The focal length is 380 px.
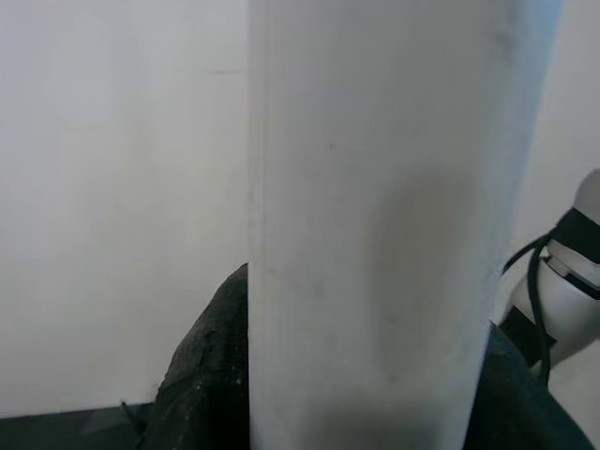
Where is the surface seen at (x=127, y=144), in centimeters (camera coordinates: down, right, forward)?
(-8.7, -18.7, 40.4)

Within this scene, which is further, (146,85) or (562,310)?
(146,85)

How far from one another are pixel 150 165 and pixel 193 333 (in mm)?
381

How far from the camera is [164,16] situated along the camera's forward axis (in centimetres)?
36.9

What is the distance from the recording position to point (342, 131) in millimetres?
51

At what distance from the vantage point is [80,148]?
15.75 inches

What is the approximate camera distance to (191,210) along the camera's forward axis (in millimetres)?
432

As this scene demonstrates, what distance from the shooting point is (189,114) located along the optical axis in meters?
0.400

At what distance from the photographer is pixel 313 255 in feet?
0.183

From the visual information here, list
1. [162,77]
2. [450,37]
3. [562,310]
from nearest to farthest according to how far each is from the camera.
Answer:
[450,37] < [562,310] < [162,77]

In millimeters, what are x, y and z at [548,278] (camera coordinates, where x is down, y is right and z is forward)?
(37, 174, 268)

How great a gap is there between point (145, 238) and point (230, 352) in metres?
0.410

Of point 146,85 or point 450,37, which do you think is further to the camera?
point 146,85

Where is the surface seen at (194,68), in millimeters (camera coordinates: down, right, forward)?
(-161, -111, 386)

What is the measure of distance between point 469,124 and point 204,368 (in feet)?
0.179

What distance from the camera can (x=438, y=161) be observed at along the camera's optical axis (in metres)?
0.052

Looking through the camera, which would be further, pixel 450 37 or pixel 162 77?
pixel 162 77

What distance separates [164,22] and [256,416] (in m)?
0.408

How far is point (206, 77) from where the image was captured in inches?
15.35

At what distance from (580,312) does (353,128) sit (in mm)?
285

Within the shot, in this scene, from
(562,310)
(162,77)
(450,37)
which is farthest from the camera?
(162,77)

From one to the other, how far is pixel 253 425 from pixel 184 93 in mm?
390

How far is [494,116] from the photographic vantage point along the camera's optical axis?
52 millimetres
